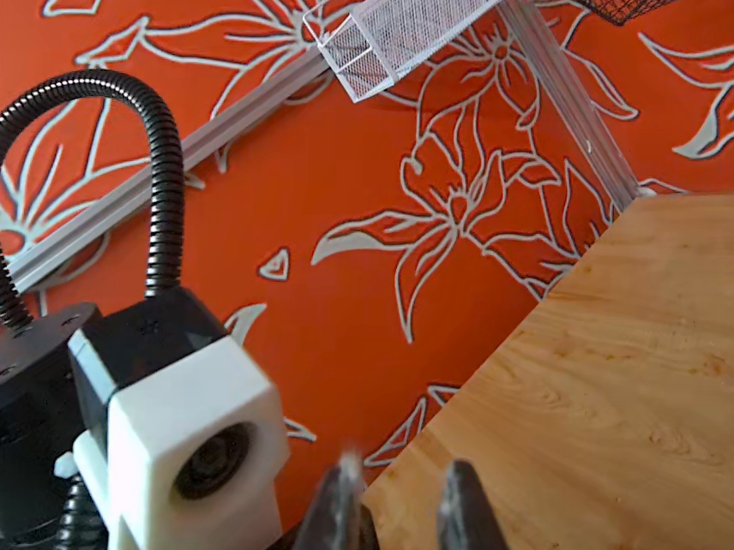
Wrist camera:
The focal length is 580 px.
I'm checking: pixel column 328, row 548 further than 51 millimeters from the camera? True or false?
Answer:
True
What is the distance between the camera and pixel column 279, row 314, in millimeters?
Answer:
731 millimeters
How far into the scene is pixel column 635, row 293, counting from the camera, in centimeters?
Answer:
66.4 centimeters
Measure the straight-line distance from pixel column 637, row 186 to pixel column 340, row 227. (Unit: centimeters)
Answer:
46.0 centimeters
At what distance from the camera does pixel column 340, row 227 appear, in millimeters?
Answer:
747 millimeters
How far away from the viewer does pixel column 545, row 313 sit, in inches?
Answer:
30.0 inches
